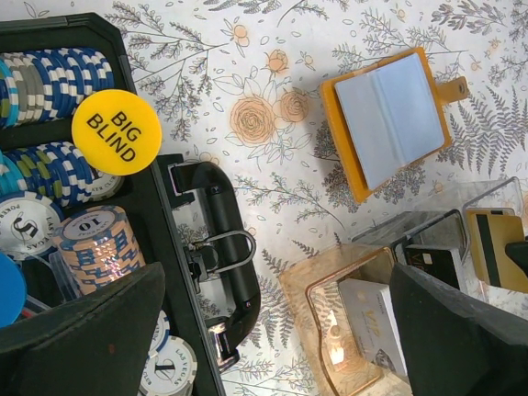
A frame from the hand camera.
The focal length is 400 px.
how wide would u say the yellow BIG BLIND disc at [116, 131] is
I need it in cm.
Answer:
5.0
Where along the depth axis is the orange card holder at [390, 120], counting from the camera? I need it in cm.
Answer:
37.2
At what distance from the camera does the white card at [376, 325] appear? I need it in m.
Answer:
0.349
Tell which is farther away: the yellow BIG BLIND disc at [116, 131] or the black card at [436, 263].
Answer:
black card
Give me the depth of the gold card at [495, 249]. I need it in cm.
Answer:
39.1
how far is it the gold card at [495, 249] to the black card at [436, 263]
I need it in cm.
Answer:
7.3
